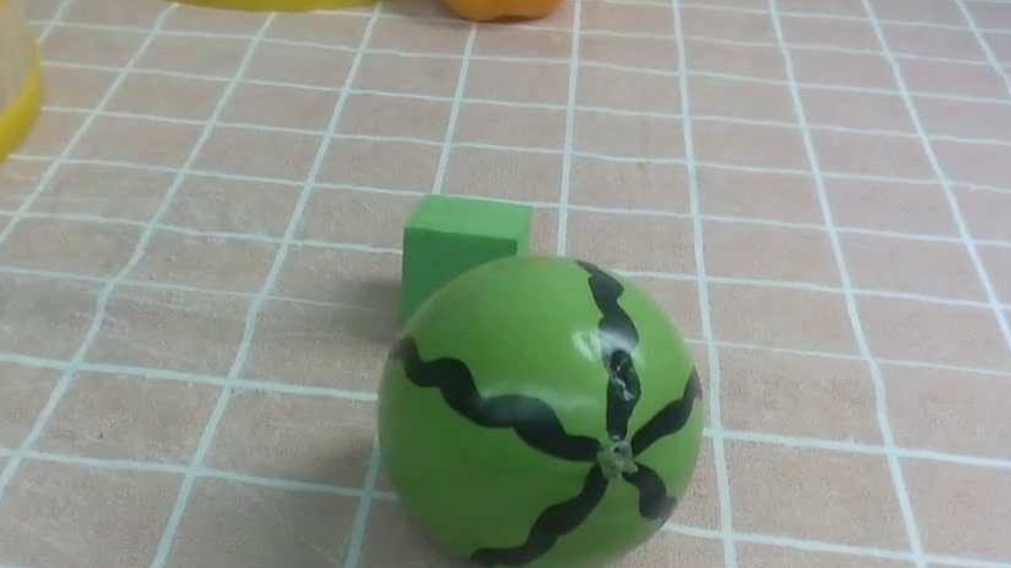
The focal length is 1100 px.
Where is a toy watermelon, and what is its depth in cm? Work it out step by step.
Position in the image: (540, 379)
Edges: (397, 341), (683, 494)
Size in pixels = √((683 - 397)² + (494 - 341)²) = 324 px
Actual size ≈ 7.4 cm
Depth = focal length × actual size / size in pixels = 1100 × 7.4 / 324 = 25.1 cm
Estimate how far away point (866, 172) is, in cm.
43.9
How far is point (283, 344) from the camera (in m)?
0.349
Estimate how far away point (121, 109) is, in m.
0.458
